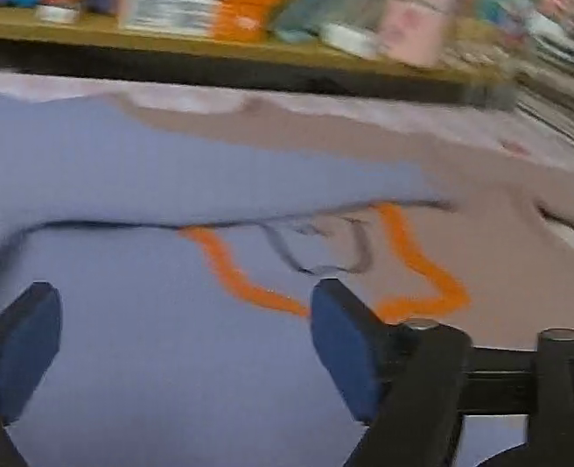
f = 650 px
Please report the distance between the lens and pixel [538, 60].
A) 6.9 inches B) 14.5 inches C) 30.4 inches
C)
From the camera's point of view, is pixel [569, 421] more than 2 inches away?
A) No B) Yes
B)
Say the depth of pixel [157, 338].
A) 16.1 inches B) 10.3 inches
B)
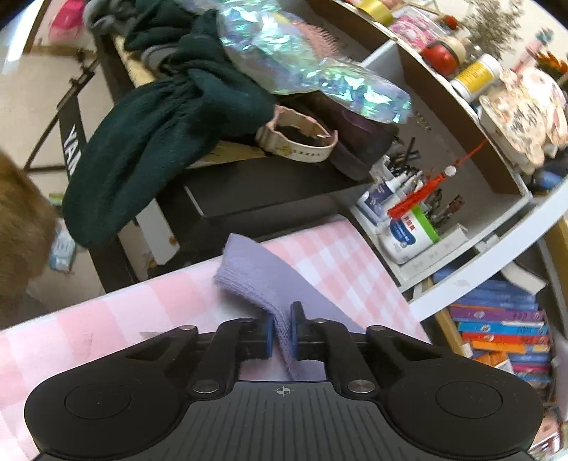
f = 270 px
Please report the distance between the lens and pixel [339, 85].
A) 5.5 inches B) 15.1 inches C) 9.1 inches D) 25.0 inches
C)
From the camera's point of view, is pixel [93, 69] more than 54 inches away?
A) No B) Yes
A)
Say the depth of pixel [308, 161].
A) 16.6 inches B) 4.0 inches C) 10.4 inches D) 6.5 inches
C)
